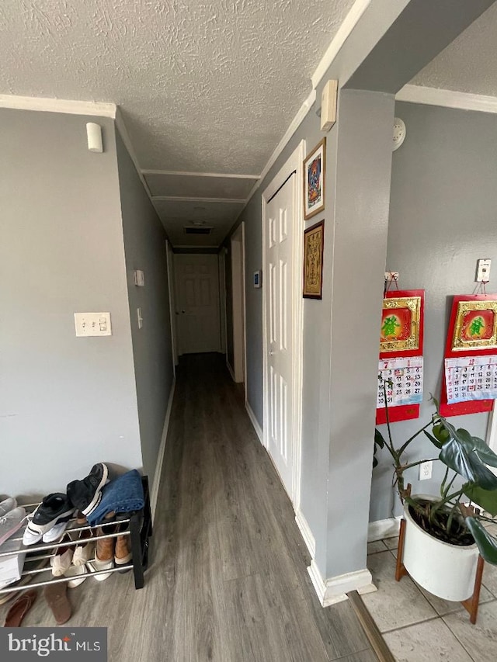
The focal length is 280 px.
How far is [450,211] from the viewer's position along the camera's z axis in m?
1.28

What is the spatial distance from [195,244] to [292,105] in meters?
3.78

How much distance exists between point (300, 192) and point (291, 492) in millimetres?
1742

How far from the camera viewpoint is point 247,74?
1070 millimetres

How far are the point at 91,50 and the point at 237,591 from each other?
2222mm

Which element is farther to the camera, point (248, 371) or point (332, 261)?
point (248, 371)

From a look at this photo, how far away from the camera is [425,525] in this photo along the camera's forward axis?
120cm

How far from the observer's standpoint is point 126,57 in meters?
0.98

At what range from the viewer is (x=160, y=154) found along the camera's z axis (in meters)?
1.71

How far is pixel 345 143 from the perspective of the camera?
96cm

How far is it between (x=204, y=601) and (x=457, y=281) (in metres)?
1.88

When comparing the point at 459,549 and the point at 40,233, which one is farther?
the point at 40,233

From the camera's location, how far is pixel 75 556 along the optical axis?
130 centimetres

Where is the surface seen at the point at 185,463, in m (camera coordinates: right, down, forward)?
(-0.50, 1.05, 2.20)

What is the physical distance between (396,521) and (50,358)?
1997mm

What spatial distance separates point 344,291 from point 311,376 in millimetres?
500

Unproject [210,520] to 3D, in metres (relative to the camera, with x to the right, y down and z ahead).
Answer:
(-0.23, 1.14, 1.66)

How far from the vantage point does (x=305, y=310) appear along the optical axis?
1.40 m

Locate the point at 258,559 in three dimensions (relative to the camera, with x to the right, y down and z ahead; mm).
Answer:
(50, 1166, 1416)

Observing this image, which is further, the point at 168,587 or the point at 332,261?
the point at 168,587

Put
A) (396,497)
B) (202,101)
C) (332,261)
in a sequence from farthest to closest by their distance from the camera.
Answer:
(396,497) → (202,101) → (332,261)

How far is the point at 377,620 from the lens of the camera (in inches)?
44.6

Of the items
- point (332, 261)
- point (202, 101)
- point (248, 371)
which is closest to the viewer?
point (332, 261)
